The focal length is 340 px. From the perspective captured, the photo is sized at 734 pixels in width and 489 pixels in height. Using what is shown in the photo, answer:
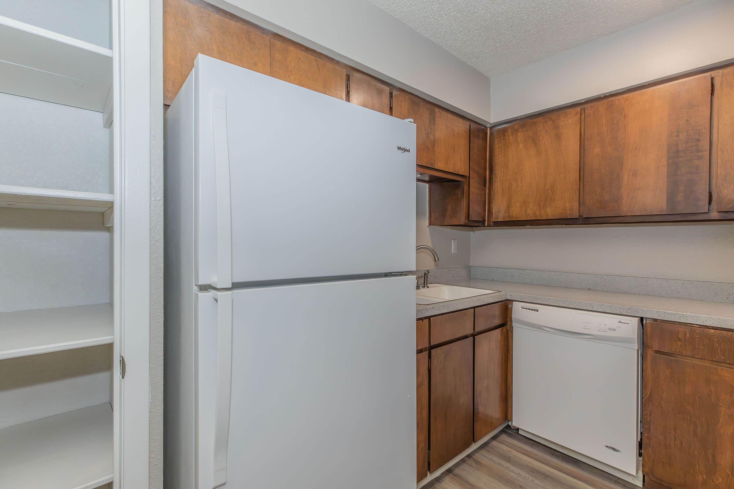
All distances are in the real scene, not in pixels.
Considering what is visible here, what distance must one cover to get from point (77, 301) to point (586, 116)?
110 inches

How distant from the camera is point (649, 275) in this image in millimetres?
2111

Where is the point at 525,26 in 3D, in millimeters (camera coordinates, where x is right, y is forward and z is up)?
(919, 1960, 1269)

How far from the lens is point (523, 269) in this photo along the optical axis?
2654mm

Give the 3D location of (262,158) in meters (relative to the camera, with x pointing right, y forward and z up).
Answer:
(-0.28, 0.91, 0.23)

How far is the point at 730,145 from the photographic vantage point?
1.65m

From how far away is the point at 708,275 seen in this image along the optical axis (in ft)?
6.28

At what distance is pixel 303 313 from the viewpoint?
99 cm

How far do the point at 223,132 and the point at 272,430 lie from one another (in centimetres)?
81

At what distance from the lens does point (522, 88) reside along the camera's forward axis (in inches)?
96.1

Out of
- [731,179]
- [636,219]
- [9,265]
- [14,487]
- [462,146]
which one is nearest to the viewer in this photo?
[14,487]

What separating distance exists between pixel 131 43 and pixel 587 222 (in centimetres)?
242

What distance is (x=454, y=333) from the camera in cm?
178

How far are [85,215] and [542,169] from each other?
2517 mm

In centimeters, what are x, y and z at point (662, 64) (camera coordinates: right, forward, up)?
(163, 187, 100)

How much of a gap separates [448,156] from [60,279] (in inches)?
80.7

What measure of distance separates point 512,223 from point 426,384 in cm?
144

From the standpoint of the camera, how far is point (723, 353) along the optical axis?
145 centimetres

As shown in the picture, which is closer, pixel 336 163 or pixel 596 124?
pixel 336 163

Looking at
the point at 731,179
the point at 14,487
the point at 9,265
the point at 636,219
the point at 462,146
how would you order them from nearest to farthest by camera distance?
the point at 14,487 < the point at 9,265 < the point at 731,179 < the point at 636,219 < the point at 462,146

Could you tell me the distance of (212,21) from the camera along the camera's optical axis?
4.14ft

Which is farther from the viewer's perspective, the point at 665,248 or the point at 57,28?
the point at 665,248

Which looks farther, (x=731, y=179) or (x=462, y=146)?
(x=462, y=146)
